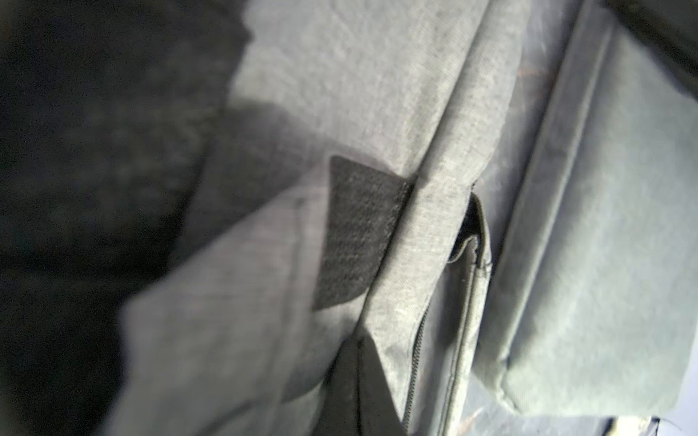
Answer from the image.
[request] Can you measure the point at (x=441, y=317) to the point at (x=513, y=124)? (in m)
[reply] 0.101 m.
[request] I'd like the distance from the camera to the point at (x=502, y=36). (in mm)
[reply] 93 mm.
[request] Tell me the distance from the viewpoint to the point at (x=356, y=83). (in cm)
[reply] 7.1 cm.
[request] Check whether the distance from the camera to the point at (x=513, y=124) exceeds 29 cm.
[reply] No.
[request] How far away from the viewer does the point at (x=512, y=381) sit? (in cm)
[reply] 12.4 cm.
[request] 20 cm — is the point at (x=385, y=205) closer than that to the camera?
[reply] Yes.
